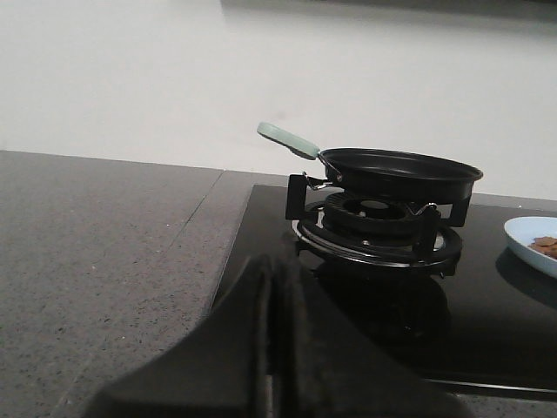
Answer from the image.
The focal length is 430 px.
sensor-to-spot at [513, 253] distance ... 46.9 cm.
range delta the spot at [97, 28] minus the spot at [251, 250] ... 26.3 cm.
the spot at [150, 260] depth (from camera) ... 38.5 cm.
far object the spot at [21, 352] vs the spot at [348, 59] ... The spot at [348, 59].
